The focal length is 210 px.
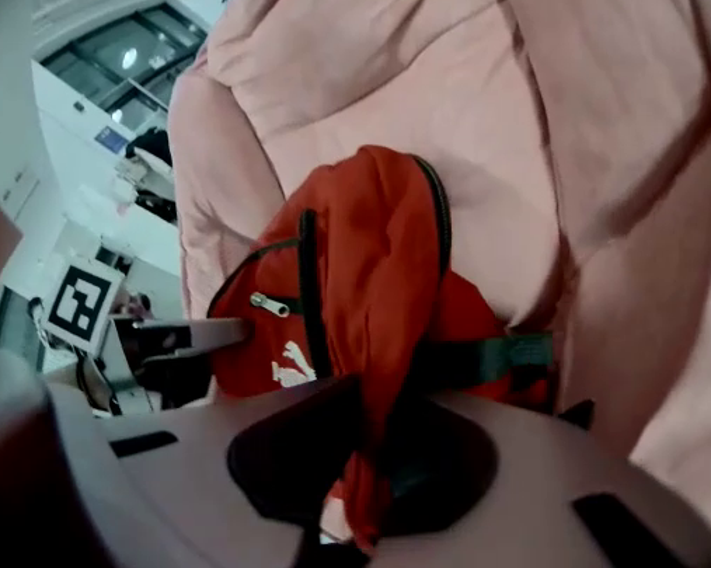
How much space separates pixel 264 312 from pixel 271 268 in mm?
45

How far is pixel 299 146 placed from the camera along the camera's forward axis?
0.772 feet

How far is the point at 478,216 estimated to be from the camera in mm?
154

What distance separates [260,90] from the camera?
18.9 centimetres

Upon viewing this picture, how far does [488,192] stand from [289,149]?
0.24m

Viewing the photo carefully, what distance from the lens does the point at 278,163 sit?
0.27 metres

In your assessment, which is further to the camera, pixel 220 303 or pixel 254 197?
pixel 254 197

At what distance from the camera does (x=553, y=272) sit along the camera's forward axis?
0.12 meters

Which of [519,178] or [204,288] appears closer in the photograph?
[519,178]

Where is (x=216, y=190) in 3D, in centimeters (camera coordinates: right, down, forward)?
(-20.8, -13.7, 26.8)

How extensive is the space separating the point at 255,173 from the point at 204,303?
0.21m

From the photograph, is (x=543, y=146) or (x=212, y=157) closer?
(x=543, y=146)

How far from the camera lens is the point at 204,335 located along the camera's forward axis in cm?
16.6

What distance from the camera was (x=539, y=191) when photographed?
0.373 ft

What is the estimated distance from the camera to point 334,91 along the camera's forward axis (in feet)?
0.57

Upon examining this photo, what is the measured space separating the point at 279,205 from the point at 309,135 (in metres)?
0.12

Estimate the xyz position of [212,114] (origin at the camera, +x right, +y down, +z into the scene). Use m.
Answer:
(-0.218, -0.249, 0.228)

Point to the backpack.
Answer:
[363,286]
